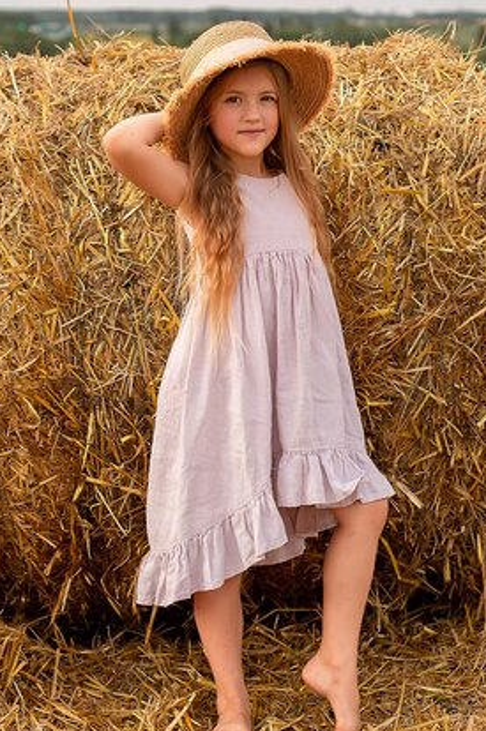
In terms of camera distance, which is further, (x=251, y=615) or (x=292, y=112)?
(x=251, y=615)

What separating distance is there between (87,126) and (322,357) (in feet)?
2.74

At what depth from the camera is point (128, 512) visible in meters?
3.33

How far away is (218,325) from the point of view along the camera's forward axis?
3.06 m

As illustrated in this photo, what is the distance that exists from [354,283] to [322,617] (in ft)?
2.91

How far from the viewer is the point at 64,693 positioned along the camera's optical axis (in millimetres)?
3428

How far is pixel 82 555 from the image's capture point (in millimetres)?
3425

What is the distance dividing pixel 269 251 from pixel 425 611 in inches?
51.3

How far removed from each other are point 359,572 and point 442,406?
0.48 m

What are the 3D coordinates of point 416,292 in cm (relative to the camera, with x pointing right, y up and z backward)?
(43, 18, -327)

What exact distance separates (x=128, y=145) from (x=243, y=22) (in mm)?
442

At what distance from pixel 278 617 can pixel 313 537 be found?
0.38 metres

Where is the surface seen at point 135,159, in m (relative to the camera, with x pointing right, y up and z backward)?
(-0.24, 0.47, -3.02)

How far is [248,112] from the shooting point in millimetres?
3061

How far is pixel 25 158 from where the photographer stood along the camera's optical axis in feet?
10.8

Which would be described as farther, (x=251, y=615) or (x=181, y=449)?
(x=251, y=615)

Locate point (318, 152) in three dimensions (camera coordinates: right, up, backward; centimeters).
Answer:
(19, 53, -329)

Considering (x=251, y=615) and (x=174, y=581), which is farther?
(x=251, y=615)

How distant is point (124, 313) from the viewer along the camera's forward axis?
126 inches

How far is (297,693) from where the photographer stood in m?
3.40

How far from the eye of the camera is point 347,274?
3.26 m
